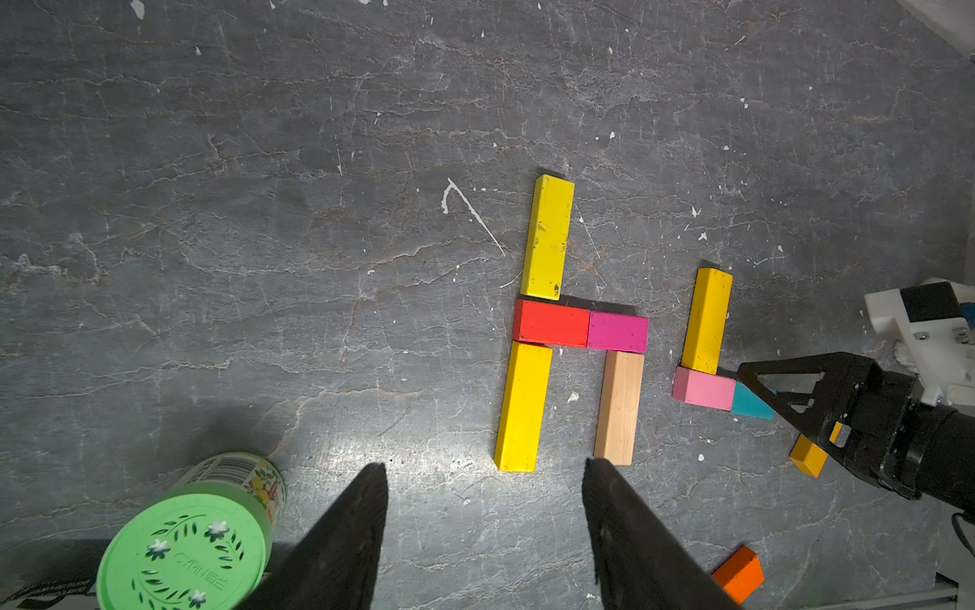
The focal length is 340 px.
where's the orange block @ <739, 577> from the tool tip, lateral vertical and depth
Report lengths in inches. Digits only. Count left and down and forward as positive.
(-9.6, +11.3, +4.5)
Teleop check — nudging the hand 4.6 inches forward, would it still be short of the short pink block @ <699, 388>? True or false?
true
how much left or right till im lined up with the short yellow block @ <712, 288>
Report lengths in inches. Digits only. Positive means left.
-8.3
how much further does the gripper need to advance to be level with the short yellow block @ <712, 288>
Report lengths in inches. Digits only.
8.8
Which side of the fingers is the short pink block @ <699, 388> on, and how far over (inches)? Digits only. Positive means left.
-7.6
